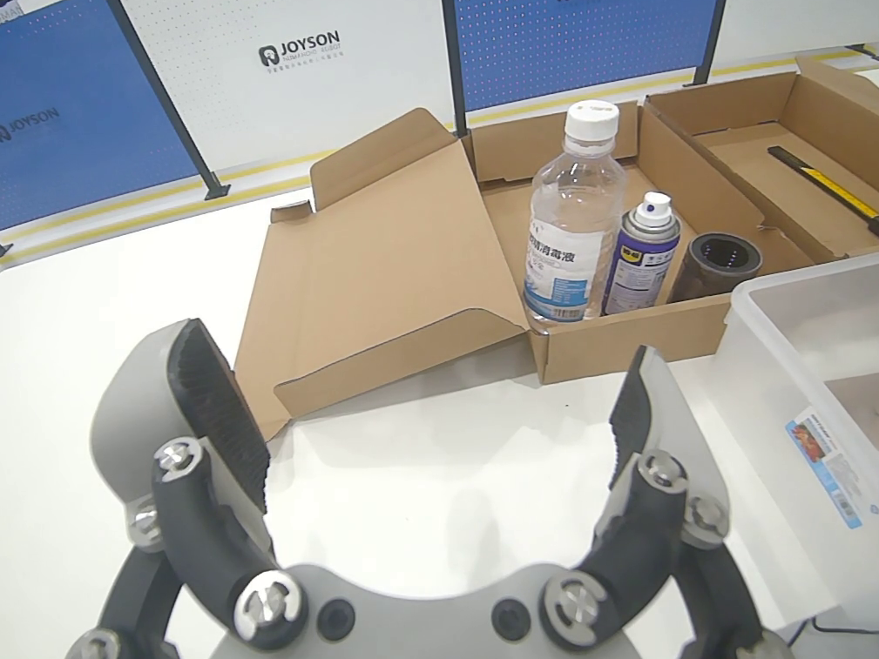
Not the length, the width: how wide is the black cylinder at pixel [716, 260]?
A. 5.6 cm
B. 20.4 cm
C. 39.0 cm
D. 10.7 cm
A
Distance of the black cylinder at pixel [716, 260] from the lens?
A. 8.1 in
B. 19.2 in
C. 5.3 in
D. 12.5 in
D
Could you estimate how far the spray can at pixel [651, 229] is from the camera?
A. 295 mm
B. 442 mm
A
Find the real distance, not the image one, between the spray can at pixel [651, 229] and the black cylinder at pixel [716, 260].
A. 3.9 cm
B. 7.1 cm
B
